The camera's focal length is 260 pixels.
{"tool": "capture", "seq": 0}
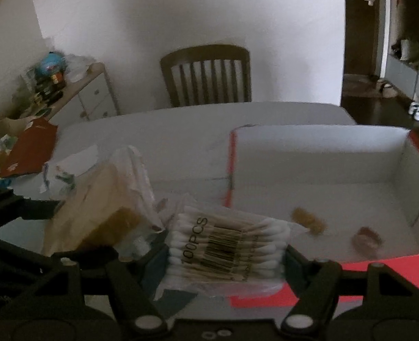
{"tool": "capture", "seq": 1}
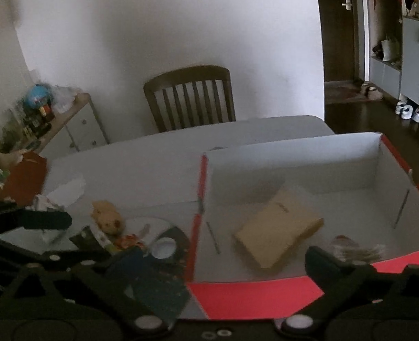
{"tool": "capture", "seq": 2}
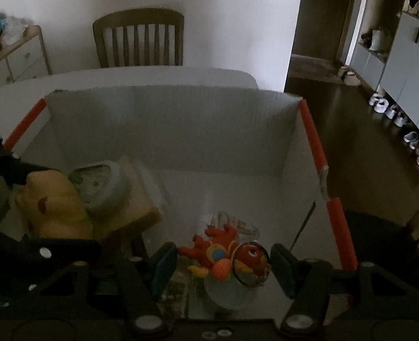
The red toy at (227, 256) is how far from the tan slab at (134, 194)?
approx 10.4 centimeters
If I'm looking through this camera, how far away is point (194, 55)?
It's about 116.0 centimeters away.
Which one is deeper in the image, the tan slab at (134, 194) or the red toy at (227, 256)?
The more distant is the tan slab.
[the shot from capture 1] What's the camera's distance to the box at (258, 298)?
Close to 21.3 centimeters.
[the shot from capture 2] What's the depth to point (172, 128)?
I'd estimate 26.0 centimeters.
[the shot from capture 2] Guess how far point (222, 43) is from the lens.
It's 111.1 centimeters away.
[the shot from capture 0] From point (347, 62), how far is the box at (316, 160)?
My estimate is 287.5 centimeters.
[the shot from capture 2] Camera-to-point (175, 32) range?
97.5 centimeters from the camera.
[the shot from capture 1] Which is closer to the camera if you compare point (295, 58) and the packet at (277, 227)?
Going with the packet at (277, 227).
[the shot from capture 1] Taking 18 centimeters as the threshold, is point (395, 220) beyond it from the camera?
yes
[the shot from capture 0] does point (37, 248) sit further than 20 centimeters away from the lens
yes
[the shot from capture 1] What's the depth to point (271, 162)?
The depth is 36.9 centimeters.
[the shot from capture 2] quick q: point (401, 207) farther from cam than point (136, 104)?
yes
